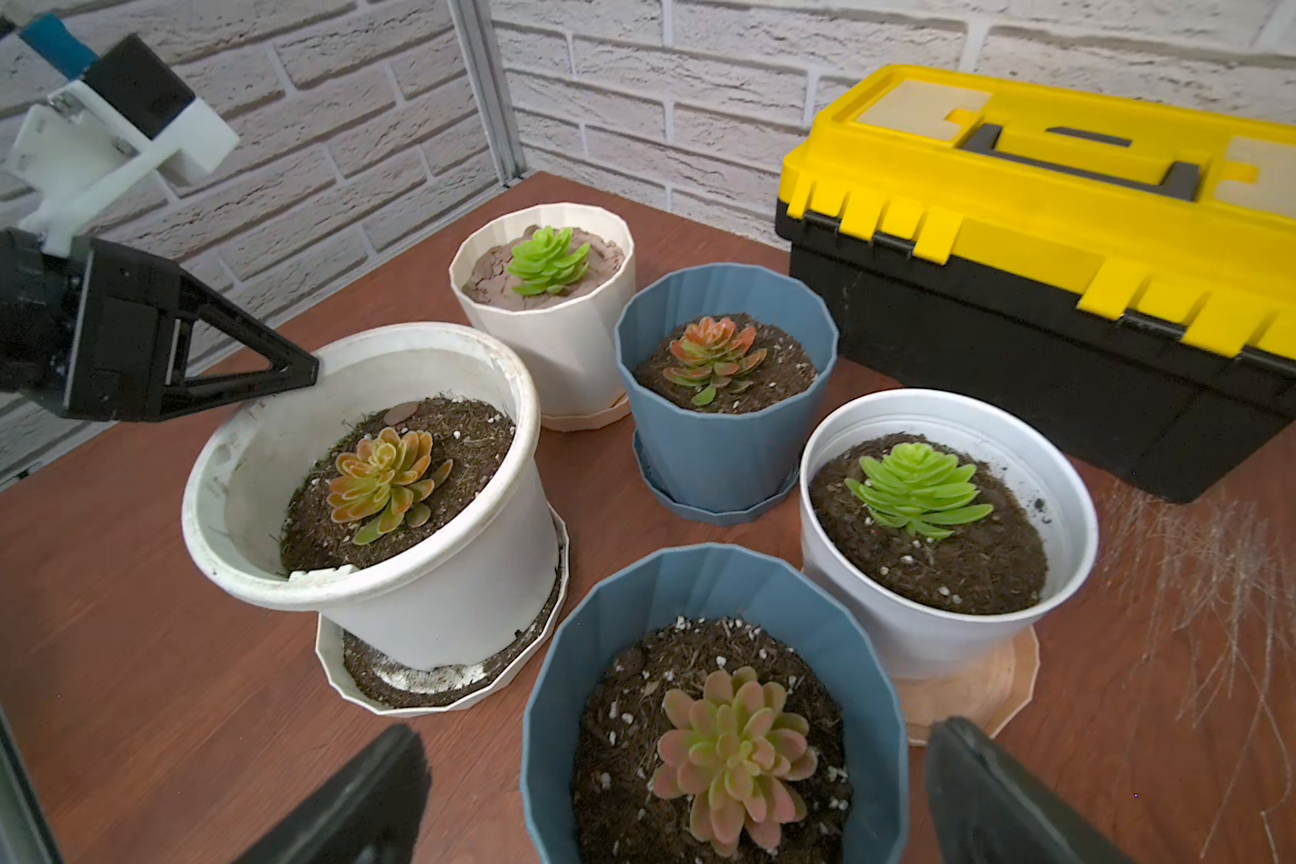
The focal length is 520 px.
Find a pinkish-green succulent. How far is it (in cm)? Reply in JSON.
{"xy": [733, 749], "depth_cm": 20.3}
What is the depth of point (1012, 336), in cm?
36.5
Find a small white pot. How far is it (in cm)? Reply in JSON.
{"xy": [929, 643], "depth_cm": 23.1}
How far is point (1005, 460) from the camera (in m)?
0.285
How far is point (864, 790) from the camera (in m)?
0.203
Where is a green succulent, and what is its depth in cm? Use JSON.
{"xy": [914, 491], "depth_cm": 26.5}
